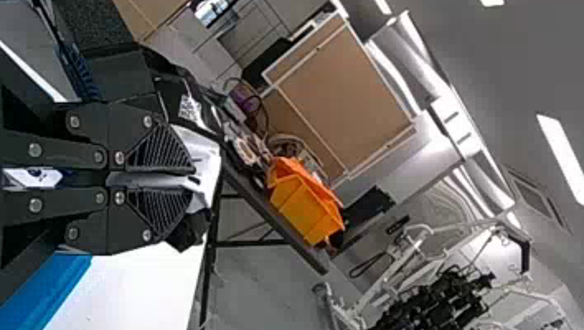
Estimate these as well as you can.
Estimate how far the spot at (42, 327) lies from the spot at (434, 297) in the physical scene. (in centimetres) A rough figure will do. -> Somewhere around 286 cm.
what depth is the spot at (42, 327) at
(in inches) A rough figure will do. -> The spot at (42, 327) sits about 11 in away.
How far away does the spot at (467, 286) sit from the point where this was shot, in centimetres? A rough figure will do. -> Roughly 261 cm from the viewpoint.
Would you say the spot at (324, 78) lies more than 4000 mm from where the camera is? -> No.
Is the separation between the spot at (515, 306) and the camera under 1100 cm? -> Yes.
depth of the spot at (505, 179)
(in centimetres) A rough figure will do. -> Depth: 494 cm.
